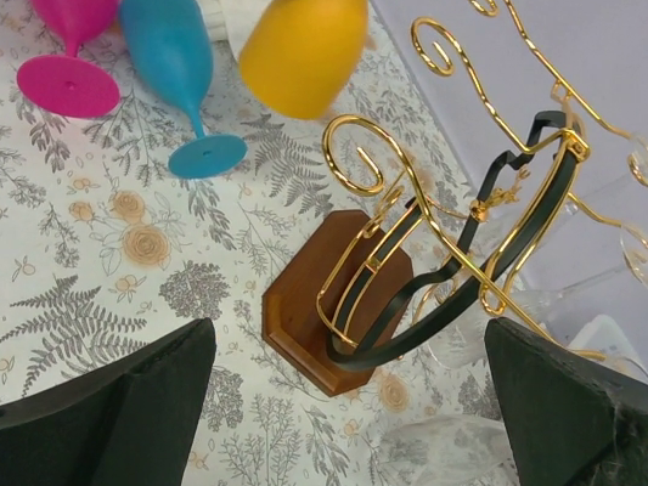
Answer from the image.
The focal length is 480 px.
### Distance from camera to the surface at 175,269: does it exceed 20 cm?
yes

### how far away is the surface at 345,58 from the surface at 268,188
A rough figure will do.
approximately 21 cm

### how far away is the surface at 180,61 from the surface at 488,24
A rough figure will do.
approximately 49 cm

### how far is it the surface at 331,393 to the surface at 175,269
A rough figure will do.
approximately 18 cm

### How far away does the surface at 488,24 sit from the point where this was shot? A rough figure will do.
approximately 72 cm

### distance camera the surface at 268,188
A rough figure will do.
approximately 53 cm

